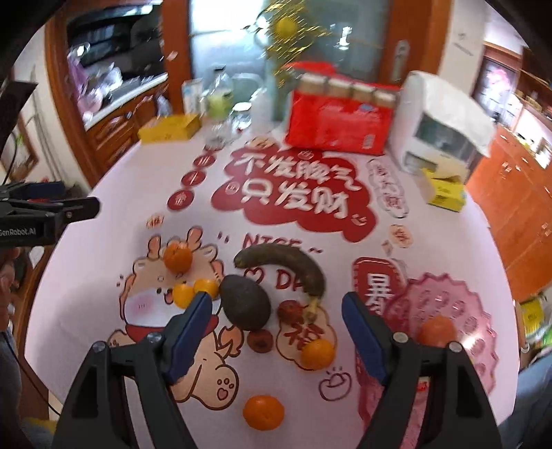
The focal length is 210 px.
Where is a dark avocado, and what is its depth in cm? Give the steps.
Position in the image: (246, 302)
Edge pixels: (220, 302), (270, 302)
Size in pixels = 270 - 220 = 50 px
Physical size ≈ 5.9 cm
Distance = focal length × physical size / size in pixels = 210 × 5.9 / 50 = 24.8 cm
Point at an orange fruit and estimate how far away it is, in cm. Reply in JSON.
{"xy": [437, 331], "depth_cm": 19.7}
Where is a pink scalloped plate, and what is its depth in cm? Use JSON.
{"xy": [452, 304], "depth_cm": 23.2}
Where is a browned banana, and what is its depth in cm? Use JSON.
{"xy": [299, 262], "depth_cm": 28.4}
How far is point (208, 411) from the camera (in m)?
0.182
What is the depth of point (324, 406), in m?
0.195
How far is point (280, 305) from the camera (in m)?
0.255
